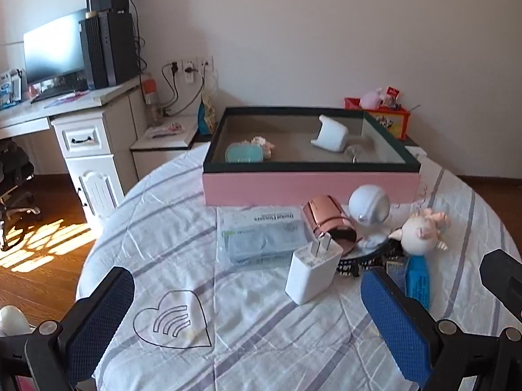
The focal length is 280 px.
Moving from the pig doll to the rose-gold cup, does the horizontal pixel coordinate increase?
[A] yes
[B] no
B
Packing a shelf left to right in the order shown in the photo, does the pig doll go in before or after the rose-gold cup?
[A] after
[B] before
A
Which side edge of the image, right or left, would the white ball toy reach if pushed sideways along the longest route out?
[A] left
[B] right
A
